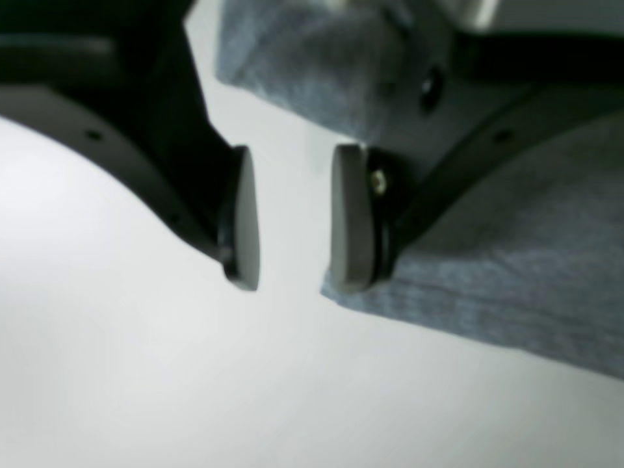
(1) What's the depth of the spot at (493, 252) in this frame?
Solution: Close to 189 millimeters.
(2) If I'm looking through this camera, how far away is the spot at (318, 222)?
Solution: Looks like 177 millimeters.
(3) So how far is the spot at (153, 448) from the spot at (608, 387)?
Solution: It's about 261 millimeters.
(4) For this image, determine the depth of the spot at (539, 177).
Solution: I'd estimate 184 millimeters.
(5) Which one is farther, camera-wise: the spot at (231, 294) or the spot at (608, 387)?
Solution: My answer is the spot at (608, 387).
(6) From where this photo was taken, how far away is the spot at (153, 448)?
Solution: The depth is 189 millimeters.
(7) How far does the spot at (541, 370) lie from the point of view of this shot?
Solution: 204 millimeters.
